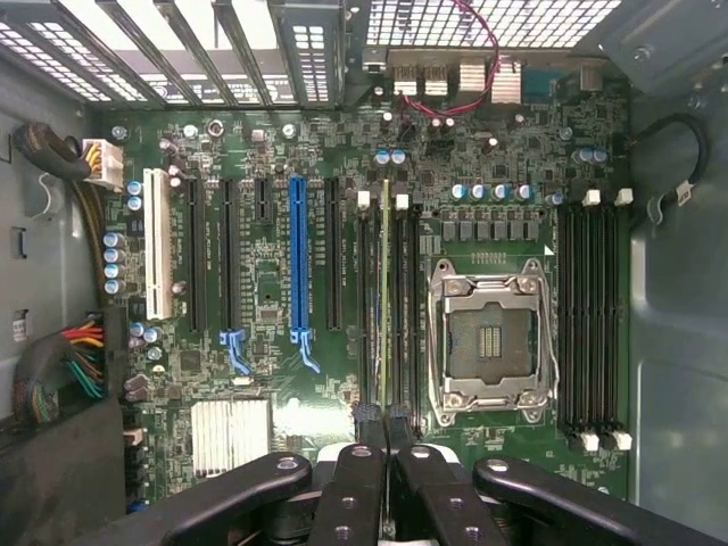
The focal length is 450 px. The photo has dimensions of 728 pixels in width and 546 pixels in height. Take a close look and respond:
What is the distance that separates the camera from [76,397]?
231mm

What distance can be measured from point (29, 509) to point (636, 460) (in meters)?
0.322

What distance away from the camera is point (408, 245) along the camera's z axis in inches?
10.71

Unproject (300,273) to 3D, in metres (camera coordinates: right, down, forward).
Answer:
(-0.037, -0.003, 0.265)

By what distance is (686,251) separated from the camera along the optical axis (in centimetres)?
23.9

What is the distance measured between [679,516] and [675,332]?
0.102 meters

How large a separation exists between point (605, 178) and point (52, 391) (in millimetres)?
328

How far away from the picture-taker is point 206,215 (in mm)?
268

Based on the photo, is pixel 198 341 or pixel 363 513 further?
pixel 198 341

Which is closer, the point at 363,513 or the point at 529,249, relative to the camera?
the point at 363,513

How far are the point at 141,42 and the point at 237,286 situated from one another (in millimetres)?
132

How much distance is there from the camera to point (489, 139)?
26.4cm

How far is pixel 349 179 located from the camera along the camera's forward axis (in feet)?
0.891

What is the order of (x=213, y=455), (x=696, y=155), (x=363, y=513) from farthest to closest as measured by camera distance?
(x=213, y=455)
(x=696, y=155)
(x=363, y=513)

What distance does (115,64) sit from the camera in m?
0.207

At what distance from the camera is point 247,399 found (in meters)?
0.271

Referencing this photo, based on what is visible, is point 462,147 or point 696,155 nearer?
point 696,155

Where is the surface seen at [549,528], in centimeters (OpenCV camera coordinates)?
(3.8, 5.1, 9.0)

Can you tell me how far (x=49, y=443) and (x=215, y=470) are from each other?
99mm

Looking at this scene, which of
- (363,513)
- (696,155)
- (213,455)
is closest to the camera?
(363,513)

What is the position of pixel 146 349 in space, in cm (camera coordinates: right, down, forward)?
(-13.0, 4.3, 26.8)

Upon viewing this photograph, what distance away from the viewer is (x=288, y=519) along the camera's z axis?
94 millimetres

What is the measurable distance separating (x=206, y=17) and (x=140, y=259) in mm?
149
